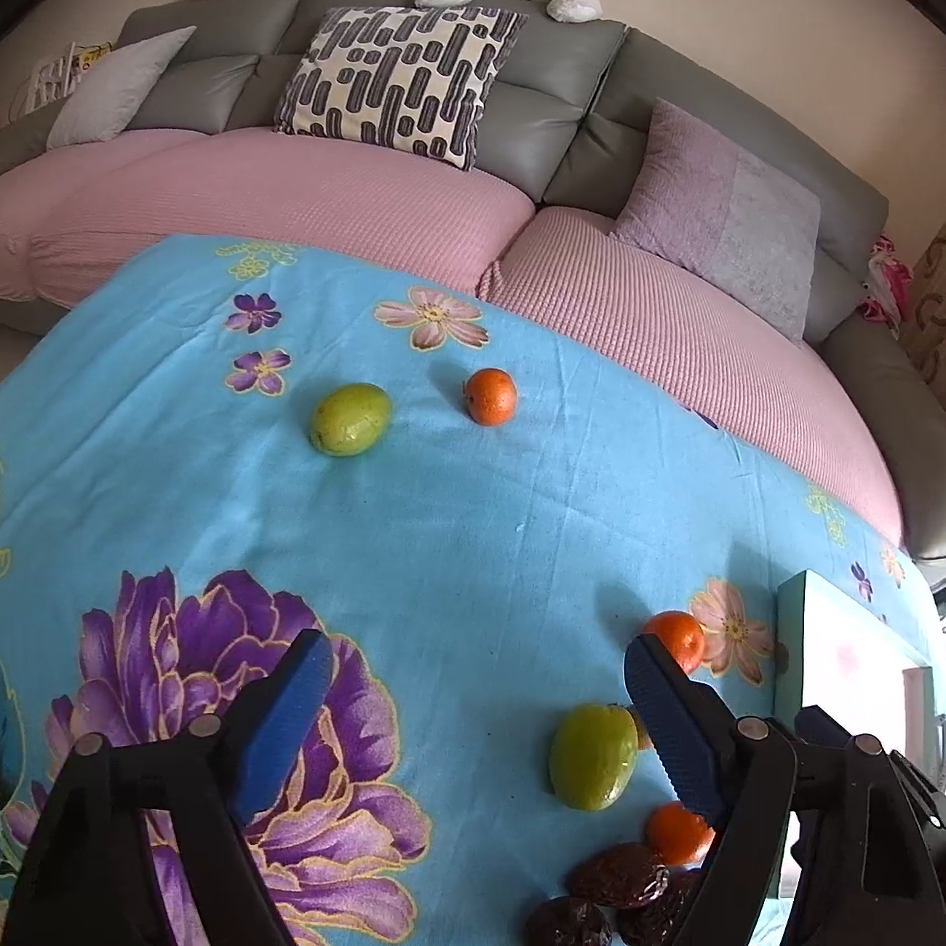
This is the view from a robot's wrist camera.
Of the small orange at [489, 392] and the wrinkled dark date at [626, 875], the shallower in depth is the wrinkled dark date.
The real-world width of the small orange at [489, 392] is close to 3.2 cm.
